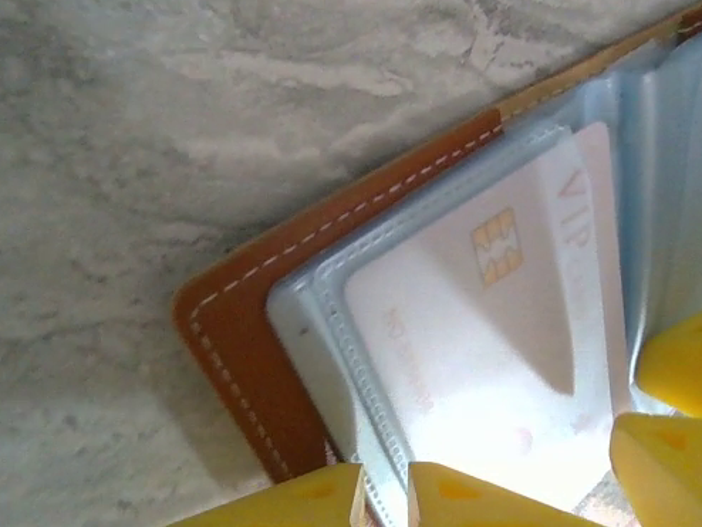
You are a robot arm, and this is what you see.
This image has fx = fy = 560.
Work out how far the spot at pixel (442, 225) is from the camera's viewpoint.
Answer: 8.3 centimetres
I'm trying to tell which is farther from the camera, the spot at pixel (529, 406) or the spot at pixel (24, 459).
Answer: the spot at pixel (529, 406)
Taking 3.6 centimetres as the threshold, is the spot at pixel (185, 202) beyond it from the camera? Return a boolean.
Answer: true
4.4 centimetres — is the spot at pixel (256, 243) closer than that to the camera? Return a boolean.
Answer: false
